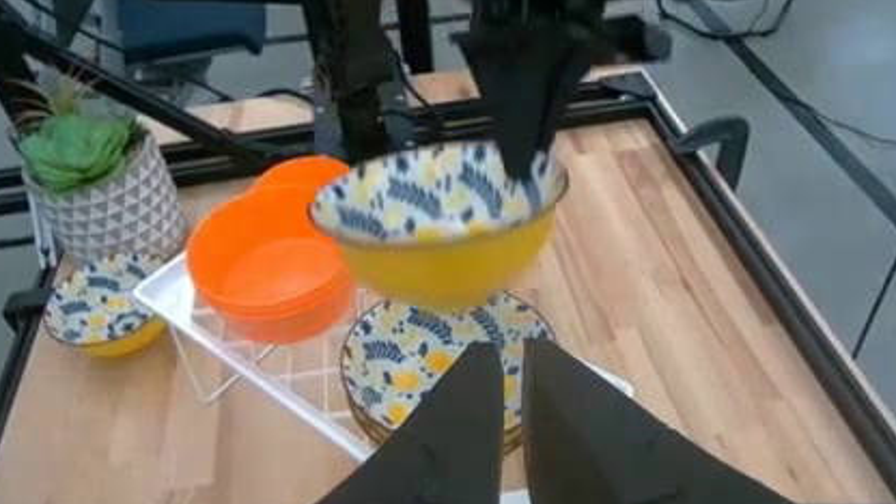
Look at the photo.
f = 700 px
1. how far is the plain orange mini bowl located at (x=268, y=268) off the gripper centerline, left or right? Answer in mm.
My estimate is 142 mm left.
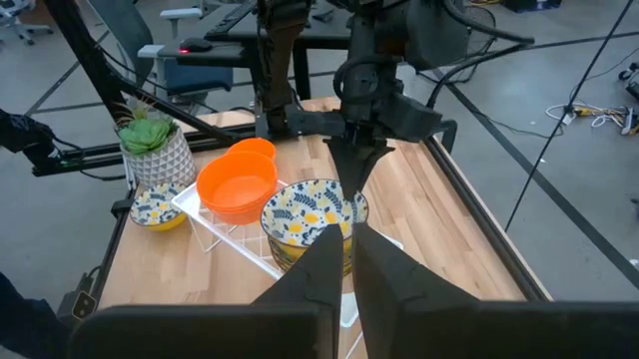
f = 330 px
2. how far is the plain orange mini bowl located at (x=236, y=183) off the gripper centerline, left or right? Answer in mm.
My estimate is 141 mm left.
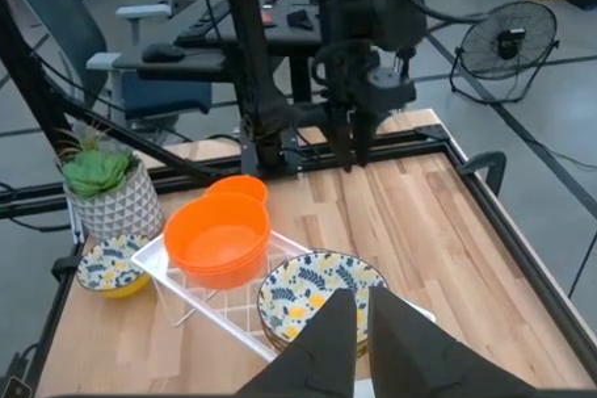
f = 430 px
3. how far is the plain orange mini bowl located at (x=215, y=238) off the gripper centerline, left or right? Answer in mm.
My estimate is 141 mm left.
